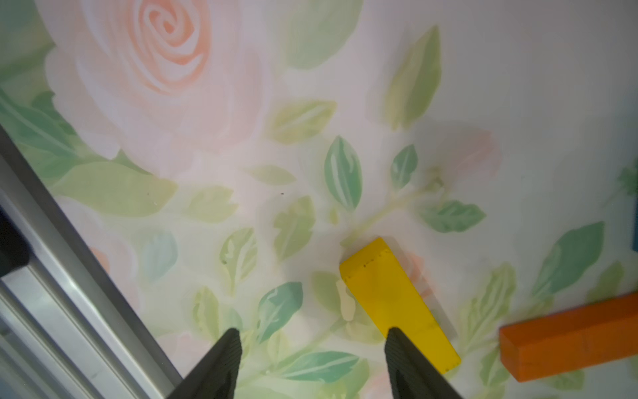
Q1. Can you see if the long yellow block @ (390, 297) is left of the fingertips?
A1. no

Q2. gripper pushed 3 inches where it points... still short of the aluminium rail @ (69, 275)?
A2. no

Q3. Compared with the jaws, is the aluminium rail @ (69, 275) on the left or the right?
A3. left

